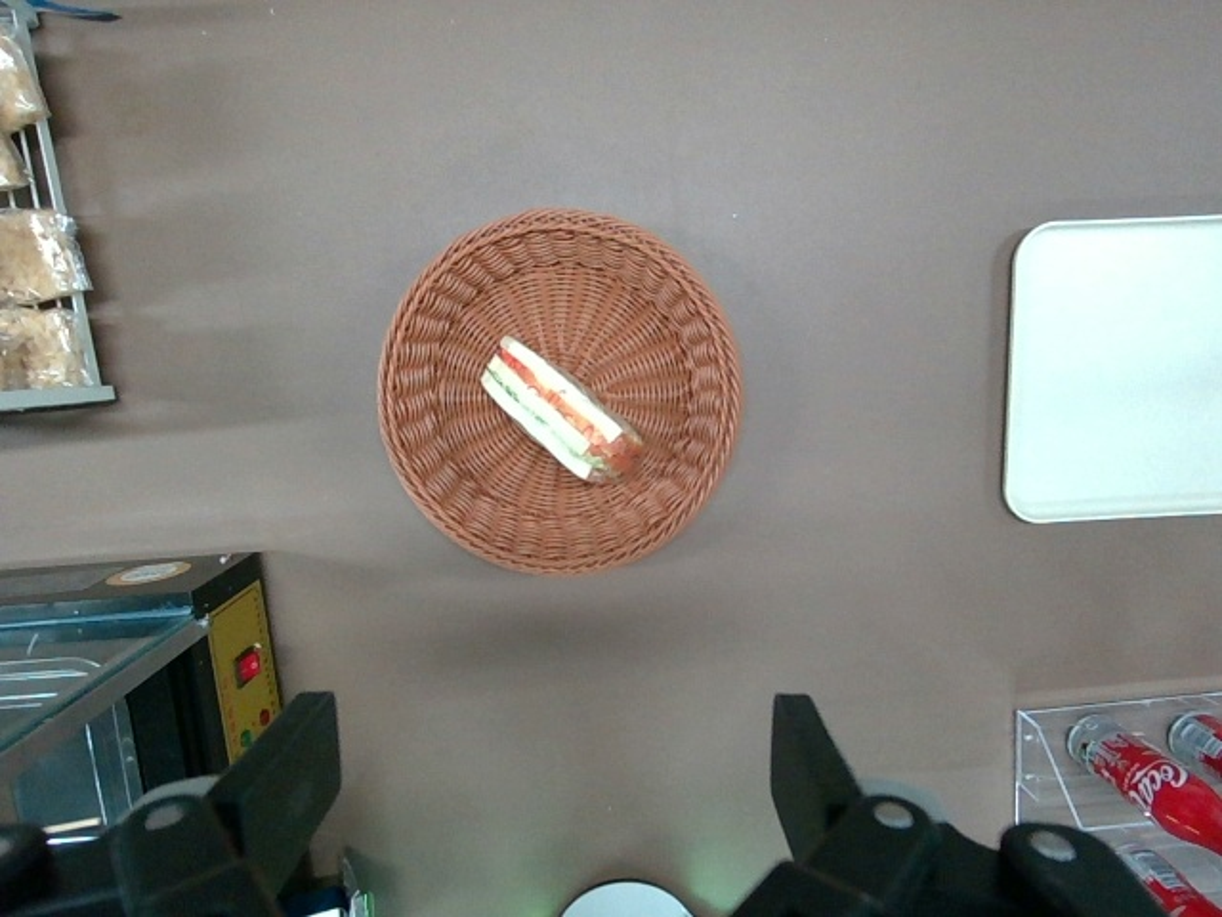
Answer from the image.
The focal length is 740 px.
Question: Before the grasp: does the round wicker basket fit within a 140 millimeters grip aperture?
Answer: No.

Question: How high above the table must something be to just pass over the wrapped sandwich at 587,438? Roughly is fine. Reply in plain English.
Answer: It reaches 127 millimeters.

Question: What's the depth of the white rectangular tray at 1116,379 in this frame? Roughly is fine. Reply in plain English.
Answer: 658 millimeters from the camera.

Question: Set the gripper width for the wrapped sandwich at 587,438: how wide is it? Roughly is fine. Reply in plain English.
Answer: Approximately 51 millimeters.

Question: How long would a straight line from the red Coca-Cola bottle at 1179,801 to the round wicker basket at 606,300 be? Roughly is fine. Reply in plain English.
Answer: Approximately 622 millimeters.

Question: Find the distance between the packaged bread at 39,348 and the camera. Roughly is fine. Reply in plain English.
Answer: Depth: 584 millimeters.

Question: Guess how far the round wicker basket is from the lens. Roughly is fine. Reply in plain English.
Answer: The camera is 622 millimeters from the round wicker basket.

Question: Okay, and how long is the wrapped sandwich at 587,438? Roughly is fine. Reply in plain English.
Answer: Around 142 millimeters, longest side.

